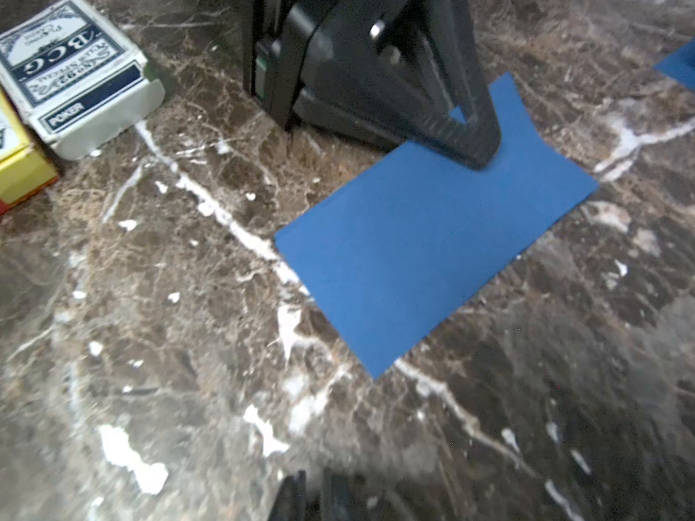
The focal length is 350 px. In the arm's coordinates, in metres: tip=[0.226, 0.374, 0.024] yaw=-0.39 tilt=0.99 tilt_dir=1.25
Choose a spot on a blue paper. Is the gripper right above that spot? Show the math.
Blue paper: pixel (435, 241)
Where the gripper would land: (311, 487)
Offset right in the image ≈ 0.047 m
Offset up in the image ≈ 0.078 m
Image right, in the arm's axes = (cos(yaw), sin(yaw)) = (cos(-0.39), sin(-0.39)) = (0.925, -0.380)
Image up, in the arm's axes = (-sin(yaw), cos(yaw)) = (0.380, 0.925)
Move = offset right × image right + offset up × image up = 0.047 × (0.925, -0.380) + 0.078 × (0.380, 0.925) = (0.073, 0.054) m
Goal = tip + move = (0.226, 0.374) + (0.073, 0.054) = (0.299, 0.428) m
Length of the move = √(0.073² + 0.054²) = 0.091 m
Lined up (within 0.02 m)? 0.091 ≥ 0.02, so no
